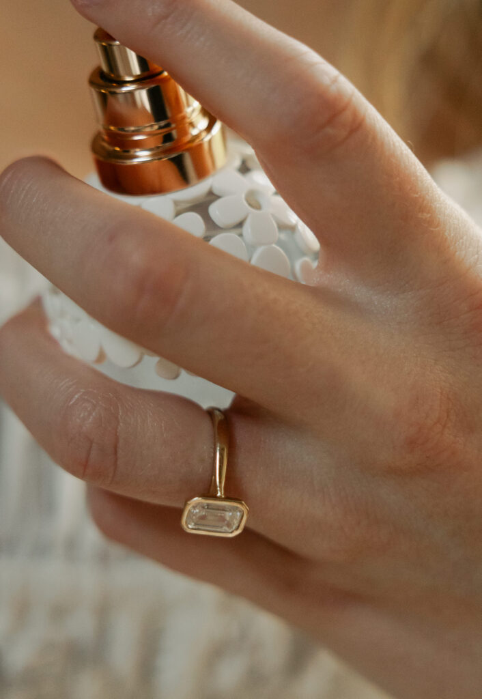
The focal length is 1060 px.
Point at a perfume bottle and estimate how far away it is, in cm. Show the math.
Pixel: (179, 194)
Edge pixels: (160, 67), (182, 395)
Apparent size = sqrt((182 - 160)^2 + (395 - 67)^2) = 329 px
True size: about 5.8 cm
Depth = focal length * true size / apparent size = 1060 * 5.8 / 329 = 18.7 cm
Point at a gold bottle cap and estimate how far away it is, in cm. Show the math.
Pixel: (149, 126)
Edge pixels: (94, 34), (188, 185)
Apparent size = sqrt((188 - 94)^2 + (185 - 34)^2) = 178 px
True size: about 3.1 cm
Depth = focal length * true size / apparent size = 1060 * 3.1 / 178 = 18.5 cm
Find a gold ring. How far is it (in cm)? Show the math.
Pixel: (216, 502)
Edge pixels: (214, 534), (221, 410)
Apparent size = sqrt((221 - 214)^2 + (534 - 410)^2) = 124 px
True size: about 2.2 cm
Depth = focal length * true size / apparent size = 1060 * 2.2 / 124 = 18.8 cm
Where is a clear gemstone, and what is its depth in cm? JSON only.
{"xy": [214, 517], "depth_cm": 18.5}
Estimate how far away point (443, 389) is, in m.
0.181
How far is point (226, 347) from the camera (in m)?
0.167
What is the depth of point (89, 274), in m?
0.167
